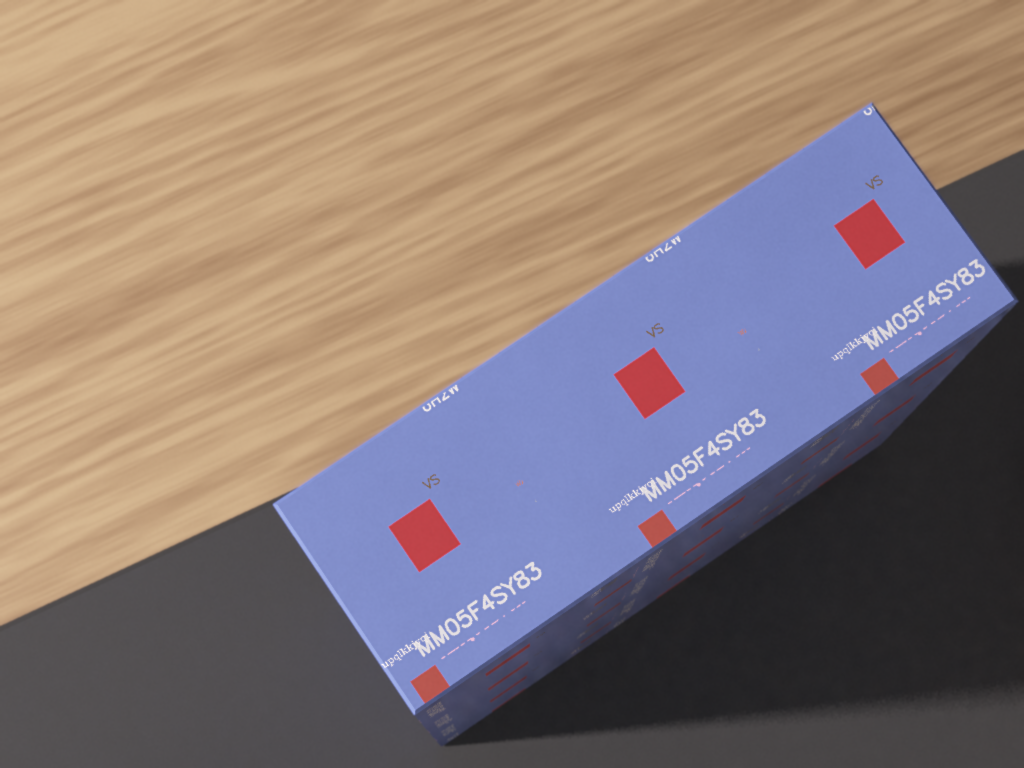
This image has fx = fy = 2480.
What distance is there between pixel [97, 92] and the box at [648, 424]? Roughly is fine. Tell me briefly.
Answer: About 116cm apart.
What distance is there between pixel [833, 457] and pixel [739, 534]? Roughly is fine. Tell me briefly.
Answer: About 6cm apart.
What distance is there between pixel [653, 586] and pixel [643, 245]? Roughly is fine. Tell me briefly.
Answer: About 97cm apart.
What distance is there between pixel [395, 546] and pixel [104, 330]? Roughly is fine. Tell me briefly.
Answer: About 111cm apart.
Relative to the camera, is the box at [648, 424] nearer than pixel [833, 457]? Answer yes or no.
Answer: Yes.
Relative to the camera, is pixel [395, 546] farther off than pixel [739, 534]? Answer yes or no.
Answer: No.
